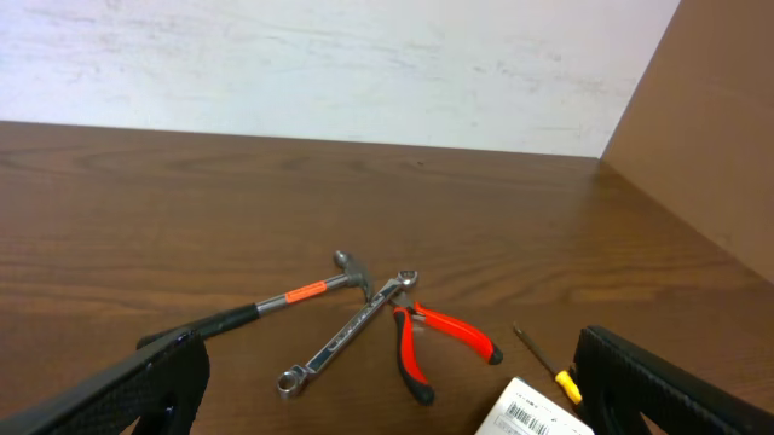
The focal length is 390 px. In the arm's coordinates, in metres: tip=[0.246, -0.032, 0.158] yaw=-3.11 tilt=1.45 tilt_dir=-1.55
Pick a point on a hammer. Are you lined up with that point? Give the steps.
Hammer: at (272, 301)
Where the gripper would land if it went straight down: below the picture
Offset right in the picture ≈ -0.073 m
Offset up in the picture ≈ 0.167 m
Picture right, in the arm's axes = (cos(yaw), sin(yaw)) = (cos(-3.11), sin(-3.11)) = (-1.000, -0.032)
Picture up, in the arm's axes = (-sin(yaw), cos(yaw)) = (0.032, -1.000)
Move = offset right · picture right + offset up · picture up = -0.073 · (-1.000, -0.032) + 0.167 · (0.032, -1.000) = (0.078, -0.165) m
New position = tip + move = (0.246, -0.032) + (0.078, -0.165) = (0.324, -0.197) m
Length of the move = √(0.078² + (-0.165)²) = 0.183 m
Lined up (within 0.02 m)? 0.183 ≥ 0.02, so no
